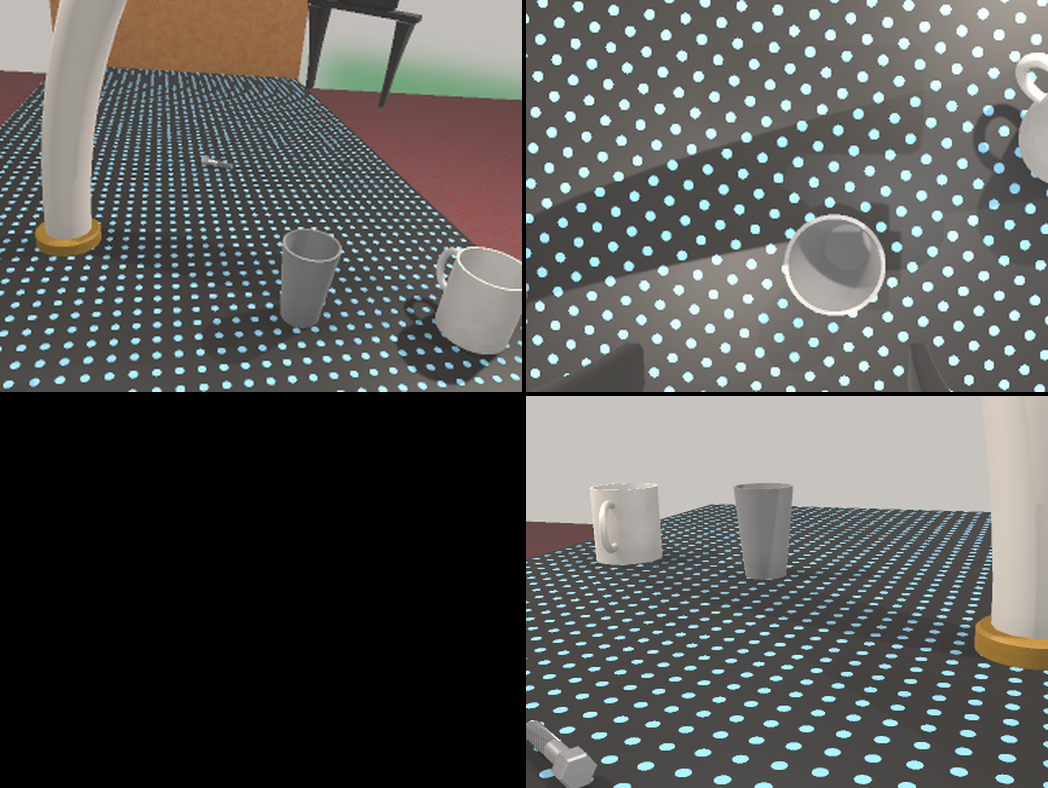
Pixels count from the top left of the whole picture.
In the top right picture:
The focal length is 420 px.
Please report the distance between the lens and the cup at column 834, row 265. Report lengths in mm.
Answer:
approximately 394 millimetres
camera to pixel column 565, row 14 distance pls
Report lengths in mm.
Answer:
approximately 457 millimetres
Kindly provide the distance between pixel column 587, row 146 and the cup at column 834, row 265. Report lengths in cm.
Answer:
approximately 26.1 centimetres
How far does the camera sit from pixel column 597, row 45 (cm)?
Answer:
approximately 45.0 centimetres
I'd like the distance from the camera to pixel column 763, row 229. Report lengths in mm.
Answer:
approximately 414 millimetres
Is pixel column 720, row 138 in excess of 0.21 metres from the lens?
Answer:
yes
